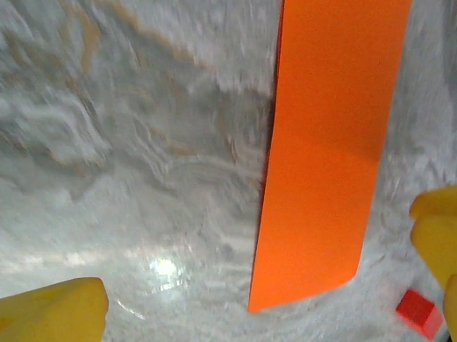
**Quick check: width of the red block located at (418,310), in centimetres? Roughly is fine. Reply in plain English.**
The estimated width of the red block located at (418,310) is 3 centimetres.

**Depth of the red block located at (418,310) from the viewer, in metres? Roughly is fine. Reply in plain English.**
Relative to the camera, the red block located at (418,310) sits at a depth of 0.35 metres.

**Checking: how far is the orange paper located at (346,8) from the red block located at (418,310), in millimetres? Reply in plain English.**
The distance from the orange paper located at (346,8) to the red block located at (418,310) is 306 millimetres.

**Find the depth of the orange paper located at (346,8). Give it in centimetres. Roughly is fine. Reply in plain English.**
Looking through the camera, the orange paper located at (346,8) is about 18 centimetres away.

